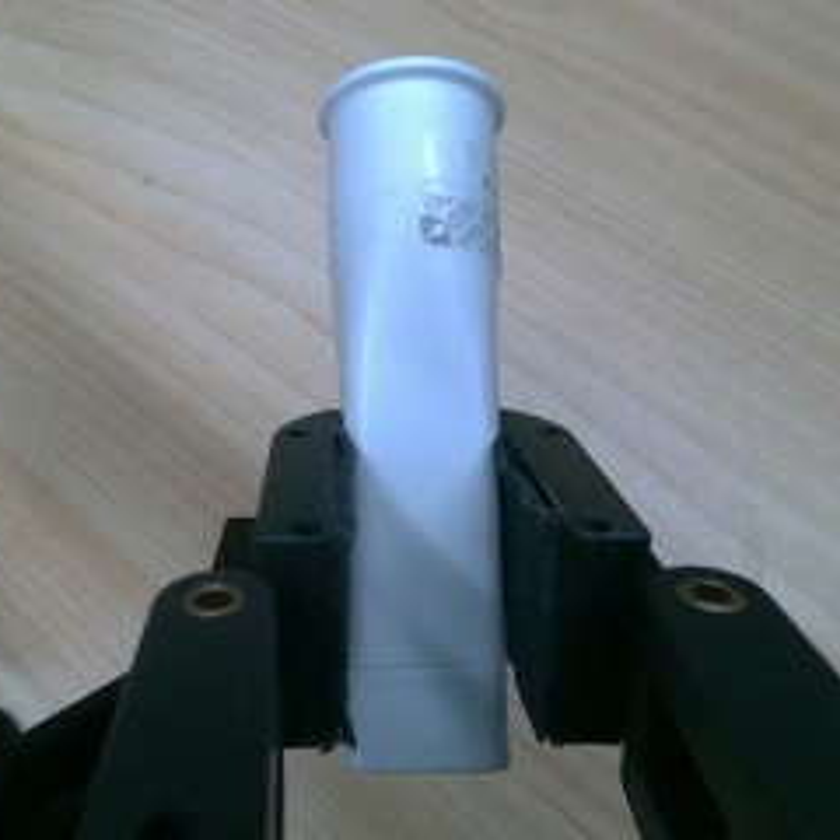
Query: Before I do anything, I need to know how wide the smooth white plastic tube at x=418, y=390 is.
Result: roughly 19 mm
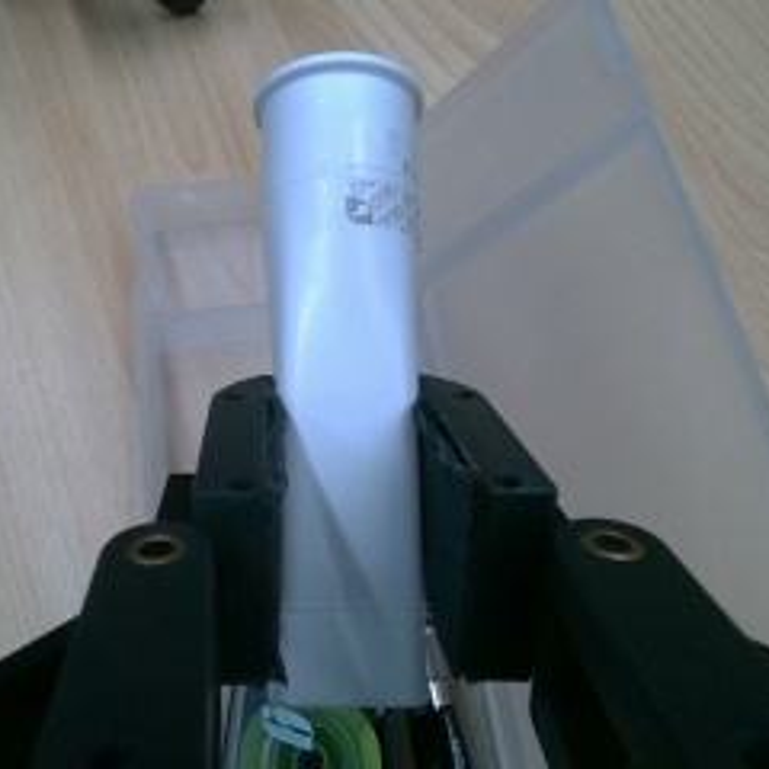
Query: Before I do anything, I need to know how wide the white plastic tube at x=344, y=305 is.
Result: roughly 19 mm
